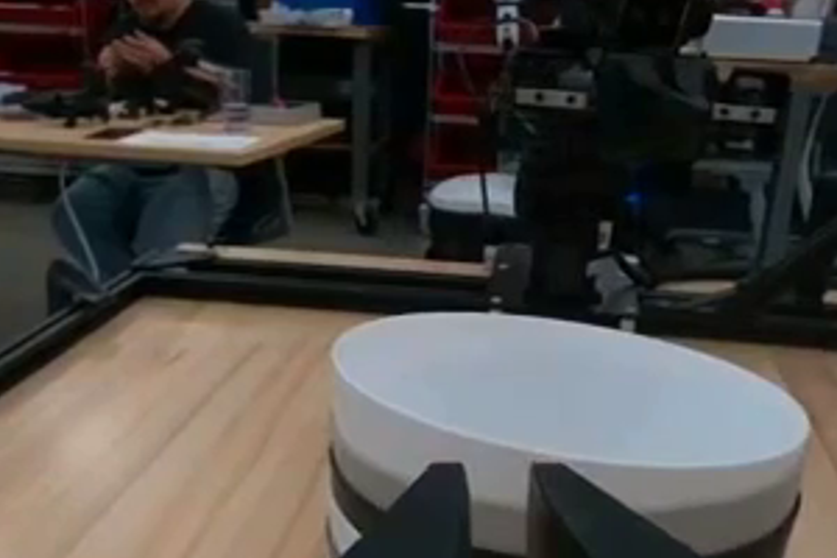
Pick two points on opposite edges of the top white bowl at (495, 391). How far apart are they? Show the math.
True size ≈ 13.2 cm
Opposite edges: (337, 422), (802, 451)
Apparent size = √((802 − 337)² + (451 − 422)²) = 466 px
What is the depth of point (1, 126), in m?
2.230
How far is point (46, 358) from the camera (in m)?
0.635
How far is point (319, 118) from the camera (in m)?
2.507
